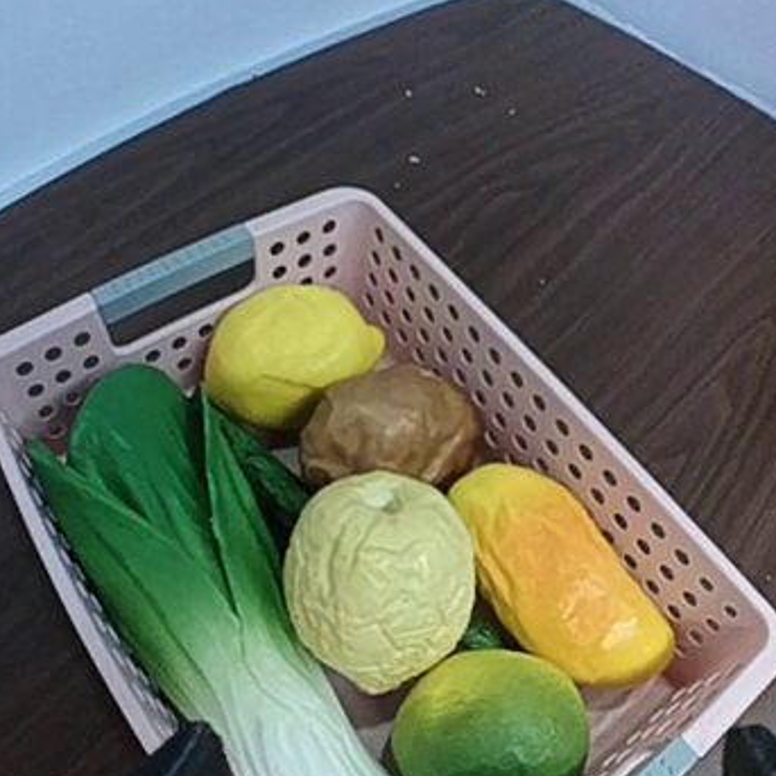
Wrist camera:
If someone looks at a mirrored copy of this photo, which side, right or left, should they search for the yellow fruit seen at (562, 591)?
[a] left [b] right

[a] left

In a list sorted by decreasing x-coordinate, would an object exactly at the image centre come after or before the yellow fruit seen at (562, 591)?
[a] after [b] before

[a] after

